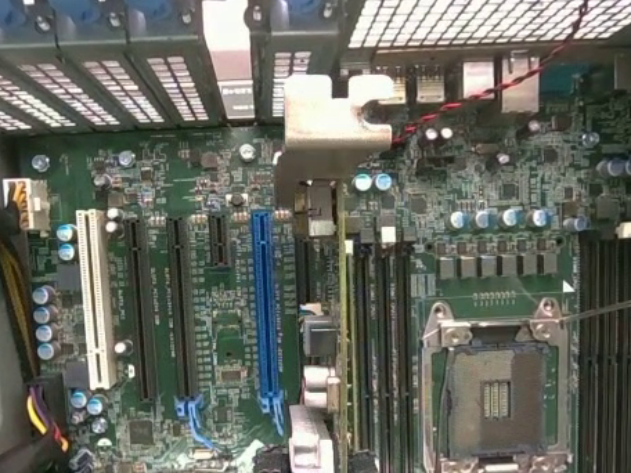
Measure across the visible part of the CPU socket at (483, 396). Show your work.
True size ≈ 7.6 cm
Edges: (421, 399), (566, 393)
Apparent size = √((566 - 421)² + (399 - 393)²) = 145 px
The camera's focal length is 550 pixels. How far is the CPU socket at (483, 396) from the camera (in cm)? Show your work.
Distance = focal length · true size / apparent size = 550 · 7.6 / 145 = 28.8 cm
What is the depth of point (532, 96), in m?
0.239
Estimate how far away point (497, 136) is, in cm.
26.9
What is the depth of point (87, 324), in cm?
25.8
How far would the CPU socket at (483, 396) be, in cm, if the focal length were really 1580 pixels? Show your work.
Distance = focal length · true size / apparent size = 1580 · 7.6 / 145 = 82.8 cm
